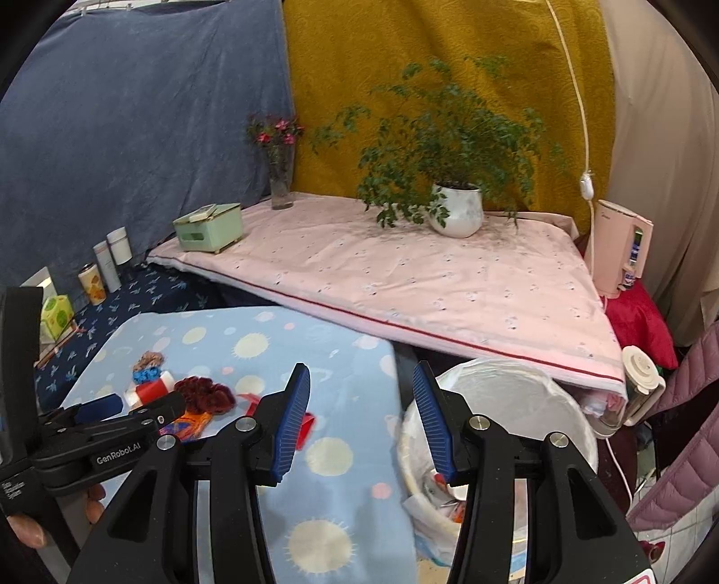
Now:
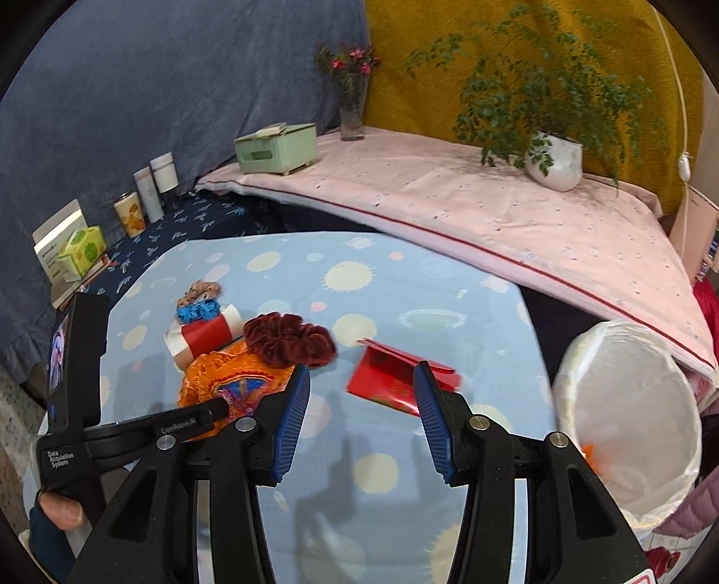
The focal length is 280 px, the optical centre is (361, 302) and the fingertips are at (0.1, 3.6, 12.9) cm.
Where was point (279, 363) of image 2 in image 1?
[196, 411]
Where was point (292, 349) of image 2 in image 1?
[202, 401]
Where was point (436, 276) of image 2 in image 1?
[317, 341]
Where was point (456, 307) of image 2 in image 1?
[327, 364]
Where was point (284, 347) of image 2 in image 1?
[197, 400]
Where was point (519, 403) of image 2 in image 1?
[364, 438]
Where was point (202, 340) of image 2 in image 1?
[148, 396]
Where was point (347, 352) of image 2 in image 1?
[243, 403]
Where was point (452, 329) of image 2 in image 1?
[319, 383]
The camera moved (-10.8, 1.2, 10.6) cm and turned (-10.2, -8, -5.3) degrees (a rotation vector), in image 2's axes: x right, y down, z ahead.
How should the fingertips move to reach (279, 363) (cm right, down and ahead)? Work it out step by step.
In image 1: (196, 411)
Lens distortion: too large to triangulate
Depth ≈ 23.6 cm
Right of the camera ≈ -7.3 cm
Down from the camera ≈ 5.4 cm
Offset = (right, down, depth) − fingertips = (-7.3, 5.4, 23.6) − (0.1, 3.6, 12.9) = (-7.4, 1.8, 10.7) cm
Between the fingers? no
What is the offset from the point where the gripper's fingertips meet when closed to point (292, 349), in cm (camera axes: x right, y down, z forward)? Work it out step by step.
In image 1: (202, 401)
Lens distortion: too large to triangulate
Depth ≈ 23.6 cm
Right of the camera ≈ -6.0 cm
Down from the camera ≈ 4.1 cm
Offset = (right, down, depth) − fingertips = (-6.0, 4.1, 23.6) − (0.1, 3.6, 12.9) = (-6.1, 0.5, 10.7) cm
Between the fingers? no
